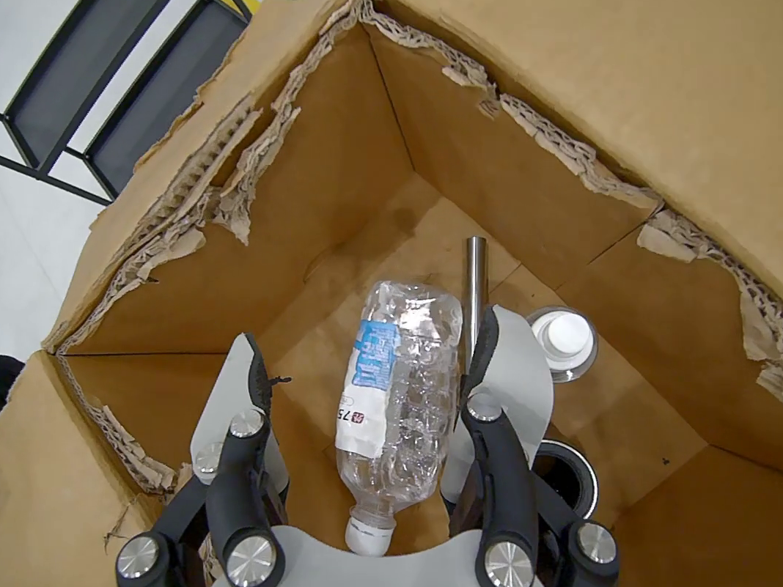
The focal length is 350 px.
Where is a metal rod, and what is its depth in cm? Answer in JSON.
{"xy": [477, 282], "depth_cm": 25.9}
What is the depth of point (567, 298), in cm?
24.1
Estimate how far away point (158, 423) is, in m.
0.193
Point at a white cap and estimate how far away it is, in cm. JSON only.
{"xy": [366, 540], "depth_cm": 23.0}
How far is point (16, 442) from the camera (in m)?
0.177
